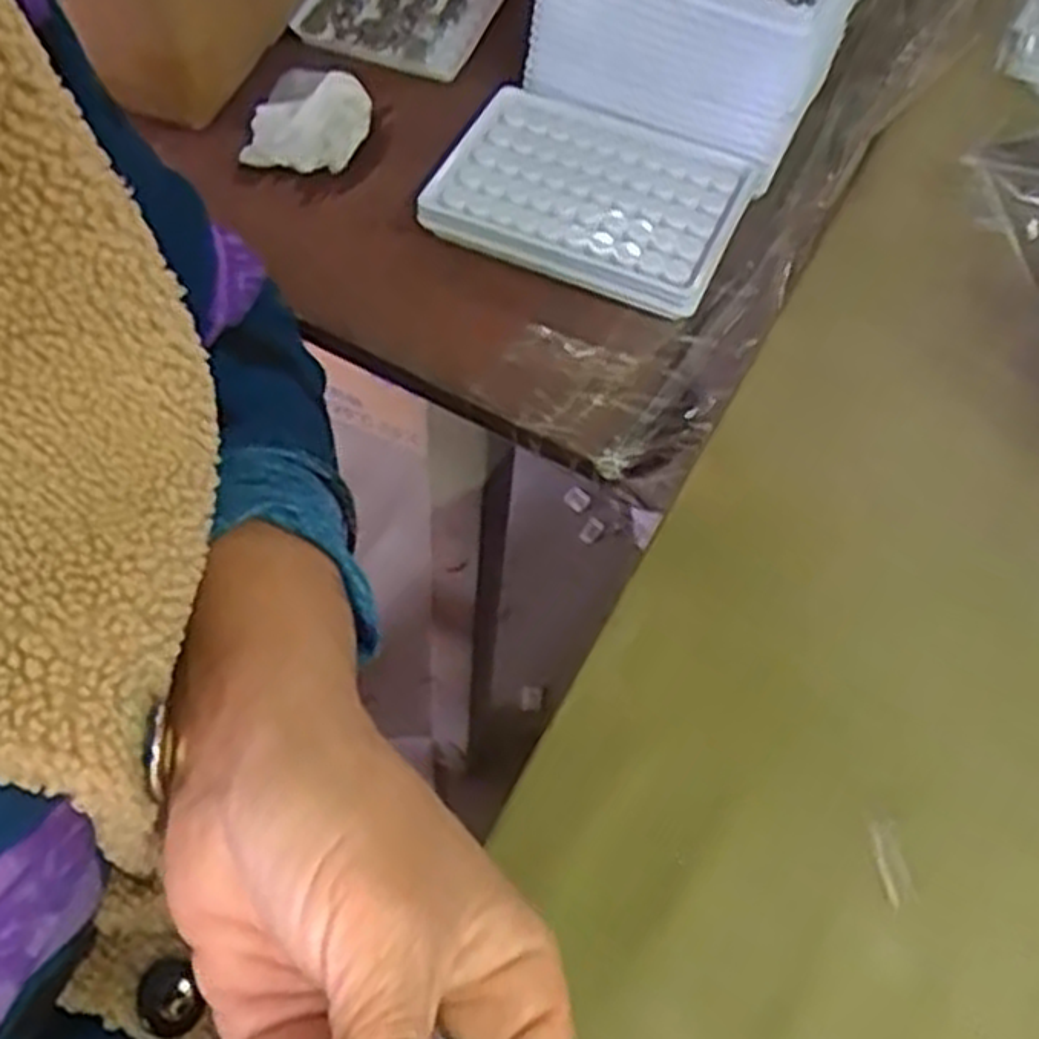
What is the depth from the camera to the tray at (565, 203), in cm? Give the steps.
Edge pixels: (452, 151), (726, 247)
Physical size parallel to the image plane ~ 13.0 cm
Size in the image = sqrt((726 - 452)**2 + (247 - 151)**2) = 290 px
Focal length ~ 1080 px
Distance = focal length * physical size / size in the image = 1080 * 13.0 / 290 = 48.4 cm
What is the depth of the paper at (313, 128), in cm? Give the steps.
Edge pixels: (250, 120), (372, 120)
Physical size parallel to the image plane ~ 5.6 cm
Size in the image = 372 - 250 = 122 px
Distance = focal length * physical size / size in the image = 1080 * 5.6 / 122 = 49.6 cm
